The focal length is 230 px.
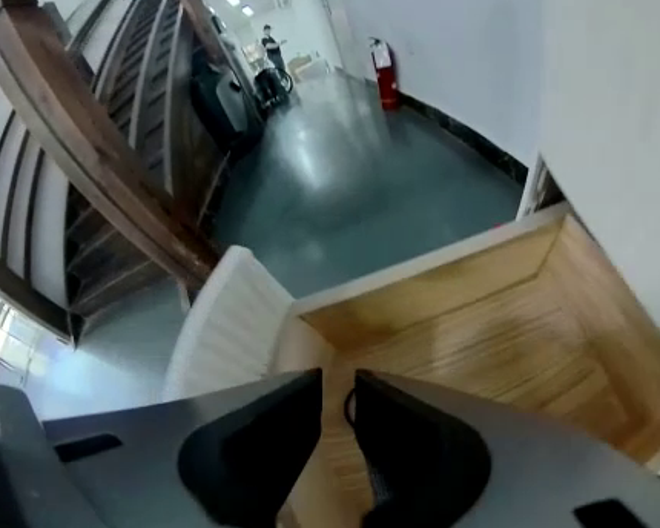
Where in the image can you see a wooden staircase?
(79, 134)

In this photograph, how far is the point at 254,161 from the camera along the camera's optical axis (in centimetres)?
154.4

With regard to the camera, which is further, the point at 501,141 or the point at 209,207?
the point at 209,207

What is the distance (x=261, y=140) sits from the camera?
5.959ft

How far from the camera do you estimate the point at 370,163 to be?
3.361 feet

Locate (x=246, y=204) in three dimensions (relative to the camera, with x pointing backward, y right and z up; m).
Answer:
(-1.183, -0.450, 0.316)

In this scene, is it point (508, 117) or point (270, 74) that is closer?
point (508, 117)

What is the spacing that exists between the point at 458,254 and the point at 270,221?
935mm

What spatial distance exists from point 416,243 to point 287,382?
658 mm

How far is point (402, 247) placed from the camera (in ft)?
2.239

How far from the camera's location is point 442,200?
73.0cm

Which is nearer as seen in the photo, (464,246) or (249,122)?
(464,246)

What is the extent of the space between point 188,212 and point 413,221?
100.9cm

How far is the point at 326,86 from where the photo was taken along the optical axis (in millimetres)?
2435

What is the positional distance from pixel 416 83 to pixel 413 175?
696 millimetres

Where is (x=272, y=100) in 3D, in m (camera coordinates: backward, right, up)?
(-2.714, -0.800, 2.220)

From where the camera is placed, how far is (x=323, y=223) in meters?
0.883

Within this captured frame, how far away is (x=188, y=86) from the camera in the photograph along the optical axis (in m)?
1.238
